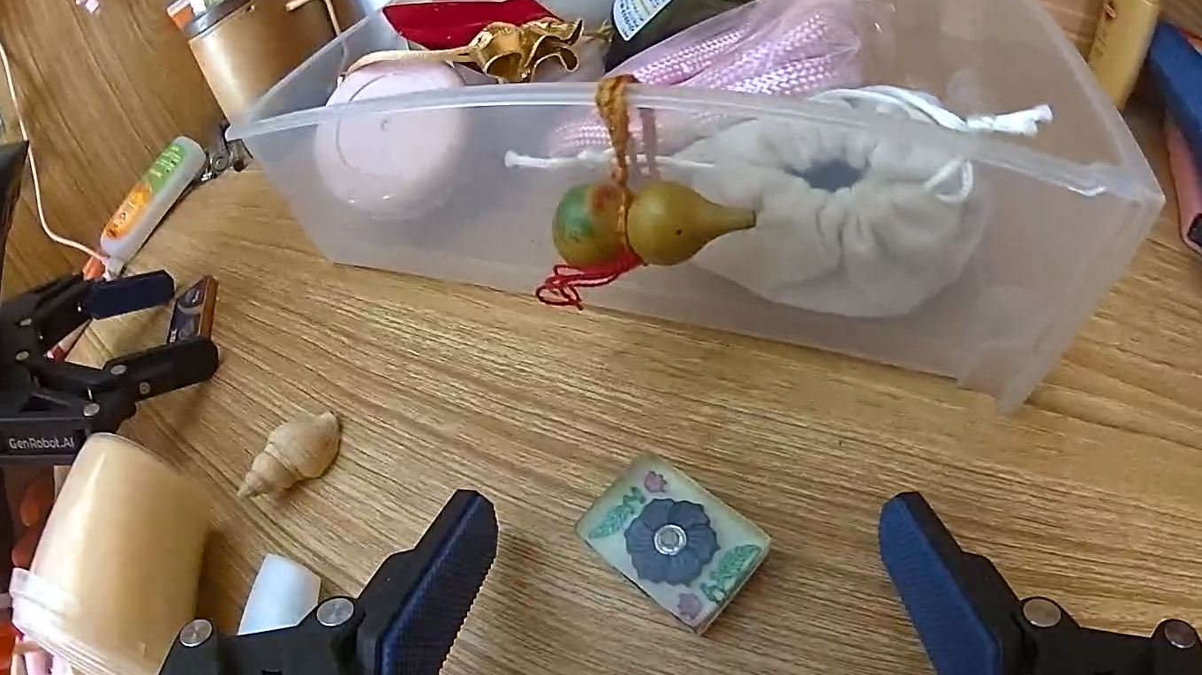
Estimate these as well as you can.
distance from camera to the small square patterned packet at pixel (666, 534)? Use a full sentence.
The depth of the small square patterned packet at pixel (666, 534) is 11.0cm.

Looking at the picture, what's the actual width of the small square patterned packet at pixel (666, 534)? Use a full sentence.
The small square patterned packet at pixel (666, 534) is roughly 2.5cm across.

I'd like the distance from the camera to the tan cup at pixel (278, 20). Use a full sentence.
In camera coordinates, the tan cup at pixel (278, 20) has a depth of 19.9cm.

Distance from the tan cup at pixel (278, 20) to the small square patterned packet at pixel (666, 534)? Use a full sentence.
The distance separating the small square patterned packet at pixel (666, 534) and the tan cup at pixel (278, 20) is roughly 33.3cm.

